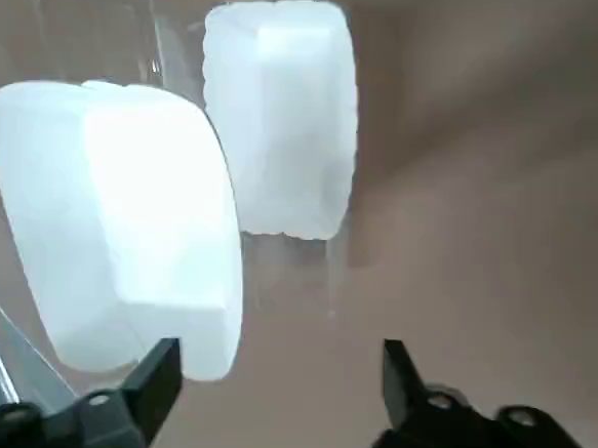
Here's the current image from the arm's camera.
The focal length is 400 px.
Prompt: Does the spot at 125,353 appear closer to the camera than the spot at 451,356 in this picture? Answer yes or no.
Response: yes

Prompt: Does the spot at 123,169 appear closer to the camera than the spot at 526,398 in this picture? Answer yes or no.
Response: yes

Prompt: Does the spot at 392,188 appear closer to the camera than the spot at 327,376 in this picture? Answer yes or no.
Response: yes

